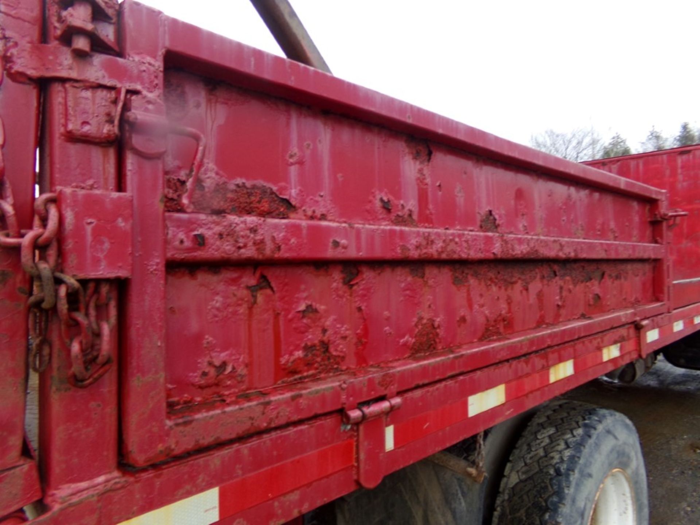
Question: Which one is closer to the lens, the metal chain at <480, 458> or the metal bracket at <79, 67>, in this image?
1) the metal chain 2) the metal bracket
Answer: 2) the metal bracket

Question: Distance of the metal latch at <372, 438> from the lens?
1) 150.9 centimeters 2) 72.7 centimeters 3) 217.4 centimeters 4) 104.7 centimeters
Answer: 4) 104.7 centimeters

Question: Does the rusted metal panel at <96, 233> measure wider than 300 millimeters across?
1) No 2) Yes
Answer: 1) No

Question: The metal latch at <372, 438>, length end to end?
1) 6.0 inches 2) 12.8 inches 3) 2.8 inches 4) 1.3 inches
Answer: 1) 6.0 inches

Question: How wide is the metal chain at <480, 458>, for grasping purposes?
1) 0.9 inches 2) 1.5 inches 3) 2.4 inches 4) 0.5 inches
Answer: 1) 0.9 inches

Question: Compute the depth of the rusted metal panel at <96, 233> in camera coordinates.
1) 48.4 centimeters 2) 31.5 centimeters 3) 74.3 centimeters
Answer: 3) 74.3 centimeters

